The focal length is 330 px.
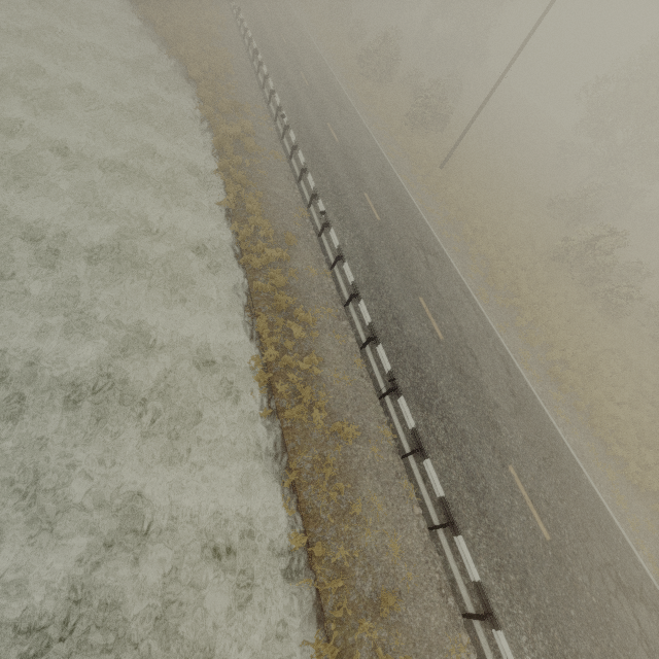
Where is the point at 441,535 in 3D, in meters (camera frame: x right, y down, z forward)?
(3.17, 5.86, 9.36)

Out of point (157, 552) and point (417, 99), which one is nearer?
point (157, 552)

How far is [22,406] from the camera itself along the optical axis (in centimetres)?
838

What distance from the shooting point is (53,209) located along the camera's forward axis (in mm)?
12008

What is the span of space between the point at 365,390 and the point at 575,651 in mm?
8718

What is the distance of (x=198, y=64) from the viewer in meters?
21.3

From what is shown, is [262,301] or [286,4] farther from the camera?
[286,4]

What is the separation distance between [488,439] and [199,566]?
9.71 m

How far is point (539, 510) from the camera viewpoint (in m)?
10.8

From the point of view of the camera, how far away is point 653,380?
57.3ft

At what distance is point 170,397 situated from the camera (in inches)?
382

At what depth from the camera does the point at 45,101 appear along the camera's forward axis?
49.7ft

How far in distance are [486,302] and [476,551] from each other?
11.2 m

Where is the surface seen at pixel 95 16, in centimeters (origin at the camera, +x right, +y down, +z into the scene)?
(-1483, -1978, 2086)

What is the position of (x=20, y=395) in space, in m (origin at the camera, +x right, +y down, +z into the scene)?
(-7.97, 1.71, 8.49)

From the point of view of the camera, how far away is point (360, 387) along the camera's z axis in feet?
37.5

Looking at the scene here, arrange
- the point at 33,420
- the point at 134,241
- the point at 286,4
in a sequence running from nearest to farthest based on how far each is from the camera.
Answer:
the point at 33,420 < the point at 134,241 < the point at 286,4

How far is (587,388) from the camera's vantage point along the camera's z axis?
15.8 metres

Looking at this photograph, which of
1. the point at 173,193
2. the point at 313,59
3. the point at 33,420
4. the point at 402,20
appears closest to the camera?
the point at 33,420

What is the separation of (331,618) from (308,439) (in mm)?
4143

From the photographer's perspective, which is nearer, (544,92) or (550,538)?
(550,538)
